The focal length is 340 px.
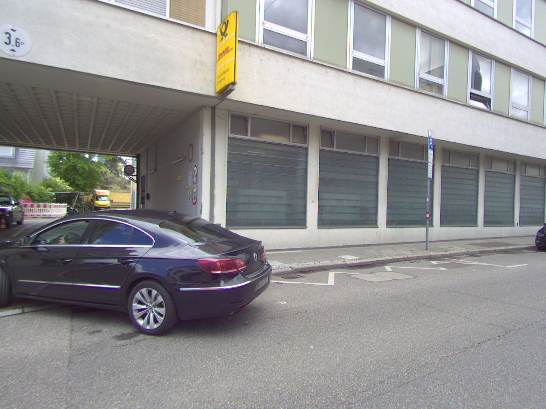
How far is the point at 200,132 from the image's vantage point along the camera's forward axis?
375 inches

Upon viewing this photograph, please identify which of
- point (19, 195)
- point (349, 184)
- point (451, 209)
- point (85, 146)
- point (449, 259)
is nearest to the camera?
point (449, 259)

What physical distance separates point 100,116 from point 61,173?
34953mm

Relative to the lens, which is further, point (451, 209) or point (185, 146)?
point (451, 209)

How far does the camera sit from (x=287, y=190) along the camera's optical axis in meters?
11.1

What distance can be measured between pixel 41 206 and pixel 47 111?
1813 cm

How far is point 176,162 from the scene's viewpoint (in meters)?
11.8

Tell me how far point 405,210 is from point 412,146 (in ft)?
8.61

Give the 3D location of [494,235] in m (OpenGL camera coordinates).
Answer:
(10.73, -1.44, -16.42)

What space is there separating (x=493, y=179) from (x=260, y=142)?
1332cm

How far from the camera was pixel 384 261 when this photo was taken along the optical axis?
9566mm

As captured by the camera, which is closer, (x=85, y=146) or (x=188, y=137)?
(x=188, y=137)

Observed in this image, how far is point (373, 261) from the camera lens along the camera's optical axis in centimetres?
956

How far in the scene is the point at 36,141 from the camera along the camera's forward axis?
16.9 m

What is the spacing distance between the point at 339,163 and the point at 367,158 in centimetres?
151

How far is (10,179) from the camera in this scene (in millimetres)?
23317

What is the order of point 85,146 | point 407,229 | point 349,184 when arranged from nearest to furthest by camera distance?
point 349,184 → point 407,229 → point 85,146

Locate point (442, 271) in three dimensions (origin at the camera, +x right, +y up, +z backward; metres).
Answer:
(4.03, -1.54, -8.06)

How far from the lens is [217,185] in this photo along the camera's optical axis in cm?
979

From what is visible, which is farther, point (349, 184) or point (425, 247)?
point (349, 184)

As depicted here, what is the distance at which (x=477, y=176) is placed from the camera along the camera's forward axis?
16530 millimetres

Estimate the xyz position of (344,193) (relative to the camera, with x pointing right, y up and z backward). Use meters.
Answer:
(2.66, 0.40, -12.53)

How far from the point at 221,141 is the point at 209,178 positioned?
112 cm
